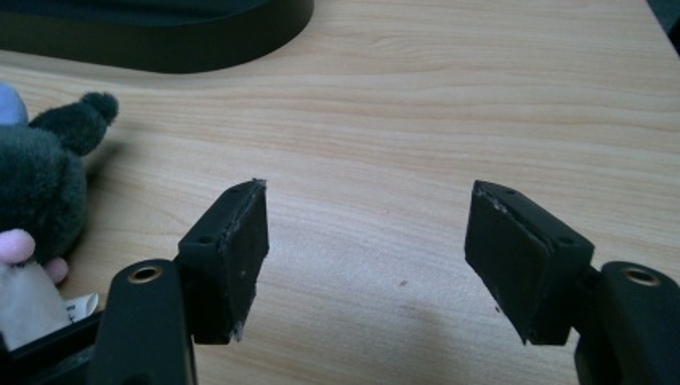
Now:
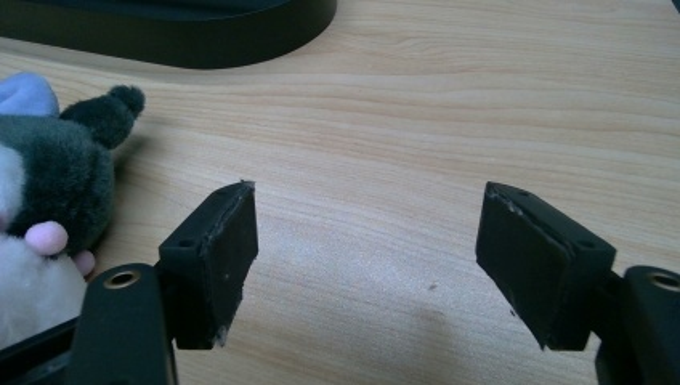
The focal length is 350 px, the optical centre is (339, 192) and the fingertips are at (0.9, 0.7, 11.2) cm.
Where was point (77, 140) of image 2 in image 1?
[45, 147]
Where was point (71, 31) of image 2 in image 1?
[45, 39]
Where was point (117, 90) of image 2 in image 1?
[89, 97]
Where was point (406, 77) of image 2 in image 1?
[381, 76]
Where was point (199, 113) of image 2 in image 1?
[175, 117]
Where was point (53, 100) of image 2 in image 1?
[21, 108]
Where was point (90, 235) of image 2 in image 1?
[61, 241]
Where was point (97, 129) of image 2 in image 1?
[66, 136]
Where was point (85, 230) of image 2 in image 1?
[55, 237]
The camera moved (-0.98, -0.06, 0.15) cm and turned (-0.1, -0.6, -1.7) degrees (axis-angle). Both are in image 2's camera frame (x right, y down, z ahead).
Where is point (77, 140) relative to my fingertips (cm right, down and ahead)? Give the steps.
In image 1: (45, 147)
Lens distortion: small
Without the rotation = (45, 147) rotated by (0.1, 0.6, 1.7) degrees = (53, 138)
Parallax in x = 53 - 77 = -24 px
Pixels from centre = 53 - 339 = -286 px
Depth = (focal length * move right - pixels from centre * move ahead) / parallax = (350 * (-0.98) - (-286) * 0.15) / (-24) = (-343 - (-42.9)) / (-24) = -300.1 / (-24) = 12.5 cm
Right of the camera = (x - centre x) * depth / focal length = (77 - 339) * 12.5 / 350 = -9.4 cm
Down from the camera = (y - centre y) * depth / focal length = (140 - 192) * 12.5 / 350 = -1.9 cm
Offset = (right, down, depth) - fingertips = (-9.4, -1.9, 12.5) - (0.9, 0.7, 11.2) = (-10.3, -2.6, 1.3) cm
Between the fingers? no
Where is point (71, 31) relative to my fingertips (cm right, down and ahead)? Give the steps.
In image 1: (45, 39)
Lens distortion: small
Without the rotation = (45, 39) rotated by (0.1, 0.6, 1.7) degrees = (56, 31)
Parallax in x = 56 - 71 = -15 px
Pixels from centre = 56 - 339 = -283 px
Depth = (focal length * move right - pixels from centre * move ahead) / parallax = (350 * (-0.98) - (-283) * 0.15) / (-15) = (-343 - (-42.45)) / (-15) = -300.55 / (-15) = 20.0 cm
Right of the camera: about -15.5 cm
Down from the camera: about -9.3 cm
Offset = (right, down, depth) - fingertips = (-15.5, -9.3, 20.0) - (0.9, 0.7, 11.2) = (-16.4, -10.0, 8.8) cm
Between the fingers? no
